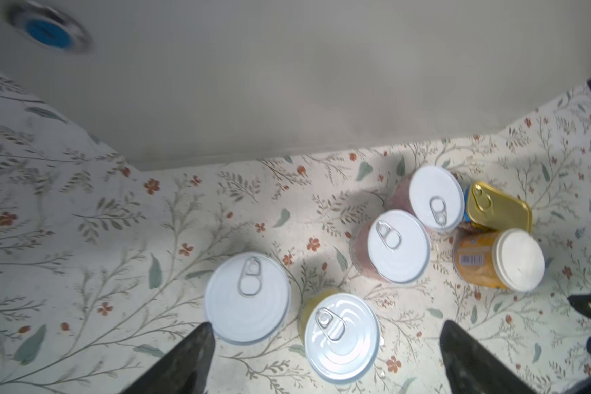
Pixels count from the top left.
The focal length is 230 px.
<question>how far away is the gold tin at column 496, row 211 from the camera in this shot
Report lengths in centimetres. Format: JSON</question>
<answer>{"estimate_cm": 30.5}</answer>
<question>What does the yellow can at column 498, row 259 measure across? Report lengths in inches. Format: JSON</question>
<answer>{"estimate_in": 2.4}</answer>
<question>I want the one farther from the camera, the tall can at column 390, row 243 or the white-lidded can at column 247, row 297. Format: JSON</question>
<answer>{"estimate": "tall can"}</answer>
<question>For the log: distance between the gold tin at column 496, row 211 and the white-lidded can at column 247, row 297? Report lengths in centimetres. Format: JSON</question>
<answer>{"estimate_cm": 32.1}</answer>
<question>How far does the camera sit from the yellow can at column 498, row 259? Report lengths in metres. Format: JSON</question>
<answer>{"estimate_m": 0.262}</answer>
